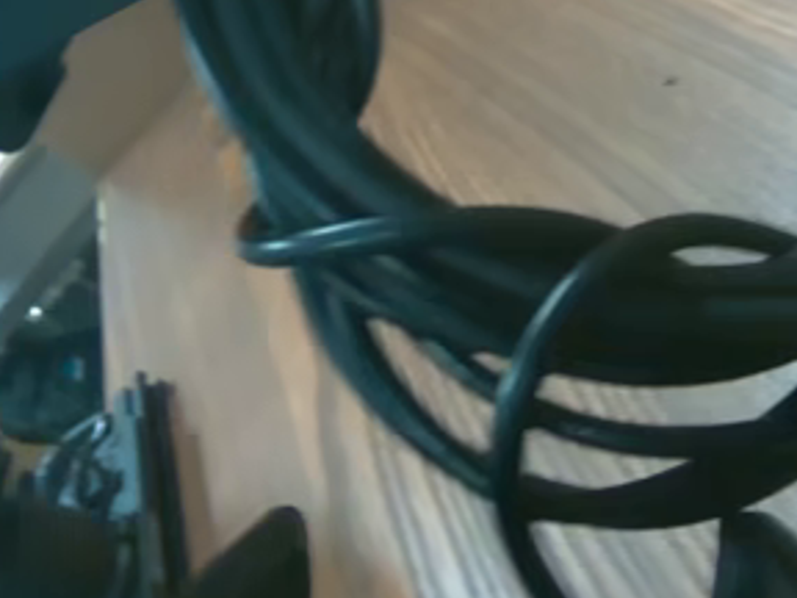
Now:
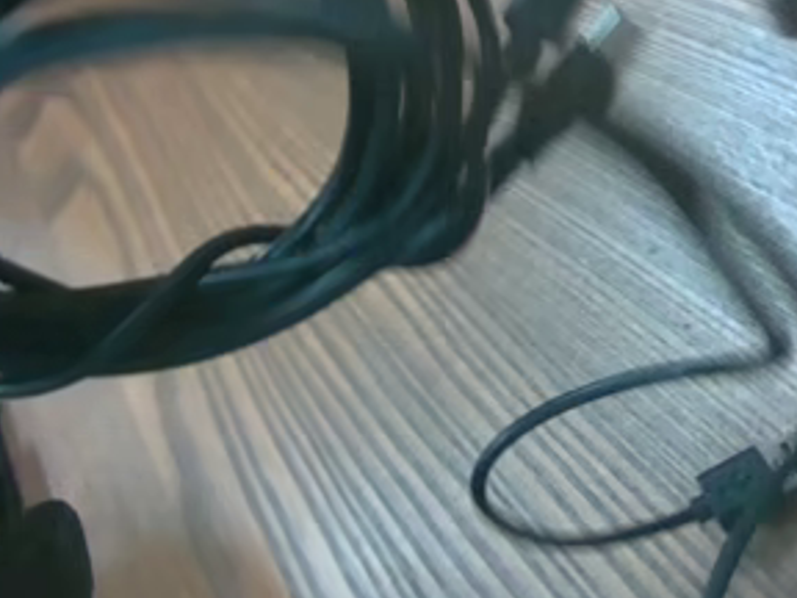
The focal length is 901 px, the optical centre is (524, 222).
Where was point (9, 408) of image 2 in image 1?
[179, 393]
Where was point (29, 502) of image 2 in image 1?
[184, 483]
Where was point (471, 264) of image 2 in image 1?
hidden
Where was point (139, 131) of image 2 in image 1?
hidden
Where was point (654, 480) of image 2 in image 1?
out of view
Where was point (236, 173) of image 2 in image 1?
hidden
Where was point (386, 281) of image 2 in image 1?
hidden
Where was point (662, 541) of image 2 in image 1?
out of view
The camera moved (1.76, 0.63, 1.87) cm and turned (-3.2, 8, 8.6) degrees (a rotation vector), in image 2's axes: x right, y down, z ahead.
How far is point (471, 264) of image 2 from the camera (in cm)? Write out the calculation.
Same point in image 1: hidden, so can't triangulate
Estimated depth ≈ 30.1 cm
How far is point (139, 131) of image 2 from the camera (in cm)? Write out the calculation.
Same point in image 1: hidden, so can't triangulate
Estimated depth ≈ 50.6 cm
